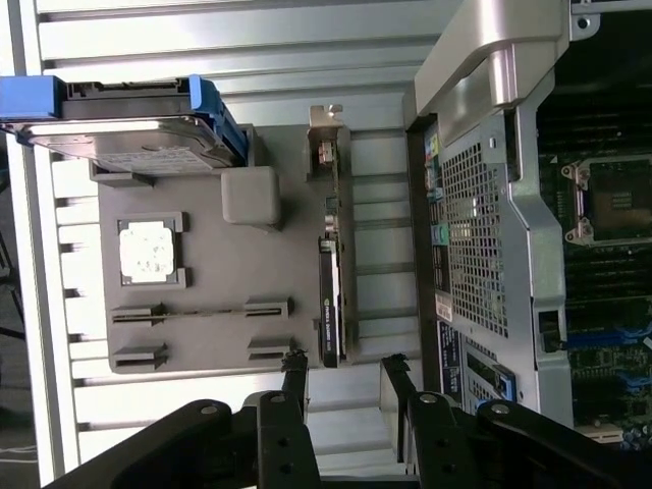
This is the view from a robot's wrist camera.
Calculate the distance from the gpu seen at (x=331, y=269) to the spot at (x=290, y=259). 83 mm.
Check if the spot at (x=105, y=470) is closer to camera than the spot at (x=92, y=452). Yes.
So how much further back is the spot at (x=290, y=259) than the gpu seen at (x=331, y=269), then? 75 mm.
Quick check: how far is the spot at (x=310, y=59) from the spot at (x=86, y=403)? 366 mm.
